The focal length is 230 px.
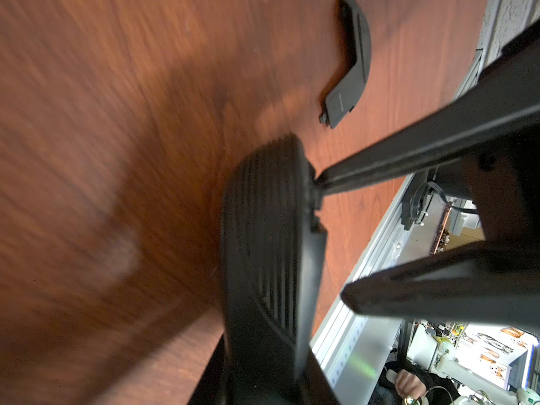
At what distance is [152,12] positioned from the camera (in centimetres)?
6.1

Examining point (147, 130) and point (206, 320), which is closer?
point (147, 130)

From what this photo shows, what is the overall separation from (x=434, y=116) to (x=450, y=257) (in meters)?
0.057

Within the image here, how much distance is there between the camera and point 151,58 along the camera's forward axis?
6.3 centimetres

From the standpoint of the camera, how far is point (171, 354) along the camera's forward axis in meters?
0.093

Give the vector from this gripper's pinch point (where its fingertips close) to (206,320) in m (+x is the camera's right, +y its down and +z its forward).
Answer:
(-0.027, -0.001, 0.008)

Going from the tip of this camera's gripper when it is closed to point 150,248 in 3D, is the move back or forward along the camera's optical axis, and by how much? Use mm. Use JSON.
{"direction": "back", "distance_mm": 19}

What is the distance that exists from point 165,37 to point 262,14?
41mm

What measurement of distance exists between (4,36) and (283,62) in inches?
3.33

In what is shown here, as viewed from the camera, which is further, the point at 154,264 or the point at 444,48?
the point at 444,48

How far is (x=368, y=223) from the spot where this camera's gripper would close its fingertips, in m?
0.177

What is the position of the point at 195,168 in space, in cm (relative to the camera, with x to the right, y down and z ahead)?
(-2.7, -1.1, 8.1)

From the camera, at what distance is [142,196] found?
2.76 inches

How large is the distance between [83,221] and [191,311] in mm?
55

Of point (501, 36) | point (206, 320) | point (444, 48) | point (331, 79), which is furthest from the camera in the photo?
point (501, 36)

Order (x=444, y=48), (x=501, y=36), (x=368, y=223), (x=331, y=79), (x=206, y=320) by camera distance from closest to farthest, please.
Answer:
(x=206, y=320) → (x=331, y=79) → (x=368, y=223) → (x=444, y=48) → (x=501, y=36)

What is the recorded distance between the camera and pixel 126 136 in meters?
0.063

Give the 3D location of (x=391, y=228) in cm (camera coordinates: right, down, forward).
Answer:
(16.1, 3.3, 30.6)

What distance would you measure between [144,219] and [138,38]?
0.048 m

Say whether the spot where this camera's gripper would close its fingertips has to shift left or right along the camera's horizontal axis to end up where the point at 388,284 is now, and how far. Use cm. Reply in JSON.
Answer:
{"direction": "right", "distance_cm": 4.3}

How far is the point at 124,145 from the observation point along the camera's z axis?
63 mm

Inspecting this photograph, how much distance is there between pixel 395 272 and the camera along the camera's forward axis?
84 mm

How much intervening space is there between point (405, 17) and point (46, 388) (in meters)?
0.272

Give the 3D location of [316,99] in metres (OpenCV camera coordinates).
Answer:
(0.024, -0.051, 0.122)

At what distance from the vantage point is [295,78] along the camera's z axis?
0.351ft

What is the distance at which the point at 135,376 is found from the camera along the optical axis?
0.272 feet

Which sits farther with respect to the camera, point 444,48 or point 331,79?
point 444,48
